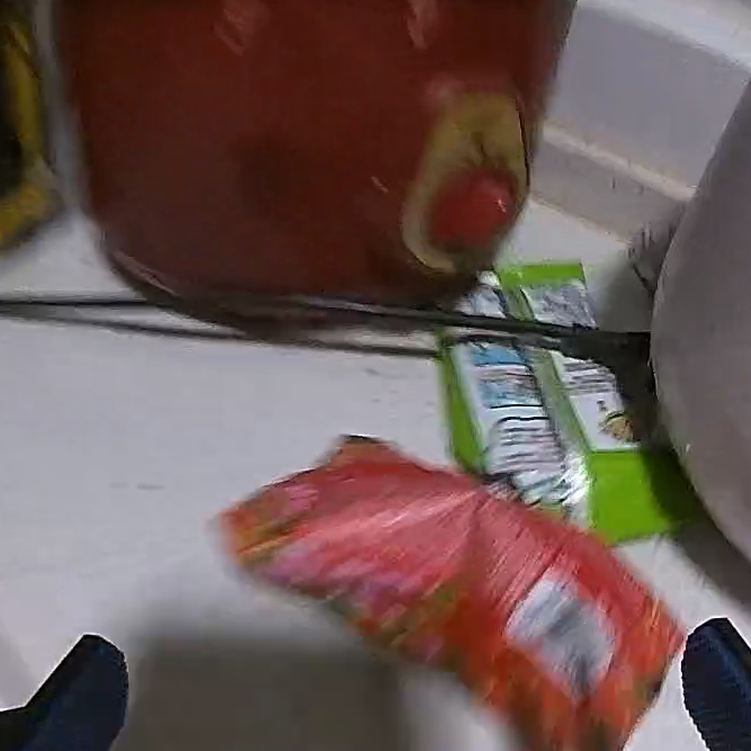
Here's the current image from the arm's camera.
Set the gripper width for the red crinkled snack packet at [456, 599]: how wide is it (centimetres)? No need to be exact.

About 5 cm.

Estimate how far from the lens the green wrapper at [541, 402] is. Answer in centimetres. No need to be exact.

About 25 cm.

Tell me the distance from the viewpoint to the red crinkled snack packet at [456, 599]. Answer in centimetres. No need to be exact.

About 18 cm.

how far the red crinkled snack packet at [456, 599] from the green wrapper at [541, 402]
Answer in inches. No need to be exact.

About 4 in.

